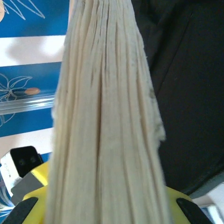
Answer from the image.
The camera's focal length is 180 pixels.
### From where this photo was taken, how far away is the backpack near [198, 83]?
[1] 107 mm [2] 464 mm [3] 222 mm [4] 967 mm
[3]

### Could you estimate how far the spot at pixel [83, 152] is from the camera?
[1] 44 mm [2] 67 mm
[2]

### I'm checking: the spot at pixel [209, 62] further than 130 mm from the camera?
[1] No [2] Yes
[2]

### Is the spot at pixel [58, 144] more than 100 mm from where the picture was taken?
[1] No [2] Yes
[1]

